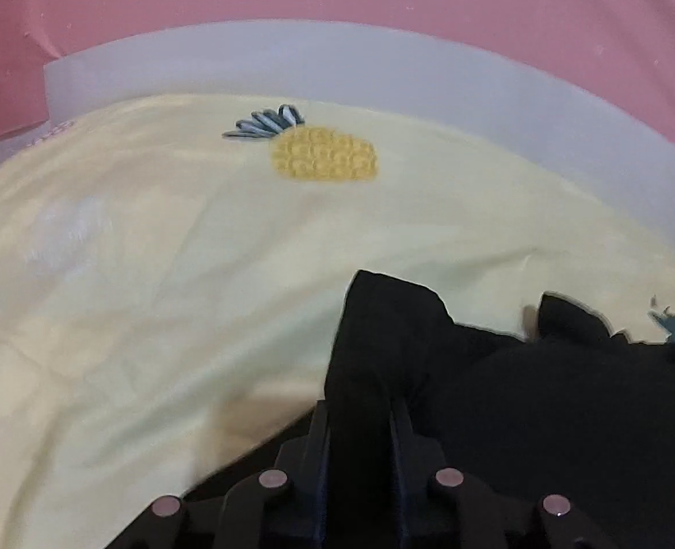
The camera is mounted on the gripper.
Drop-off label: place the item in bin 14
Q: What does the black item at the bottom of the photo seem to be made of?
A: Fabric
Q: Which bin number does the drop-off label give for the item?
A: The label says the item should go in bin 14.
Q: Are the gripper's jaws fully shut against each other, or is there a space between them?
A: There is a space between the jaws, with black material visible in it.
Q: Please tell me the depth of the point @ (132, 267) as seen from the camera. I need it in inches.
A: About 9.4 inches
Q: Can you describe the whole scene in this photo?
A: A gripper's dark jaws reach in from the bottom edge, over a piece of black material. Behind it is a pale yellow surface with a pineapple picture on it, bordered by a greyish-white curved band. A pink surface shows along the top.
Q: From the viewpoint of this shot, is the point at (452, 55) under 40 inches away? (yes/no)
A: Yes
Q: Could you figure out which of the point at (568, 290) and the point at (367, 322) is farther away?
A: The point at (568, 290)
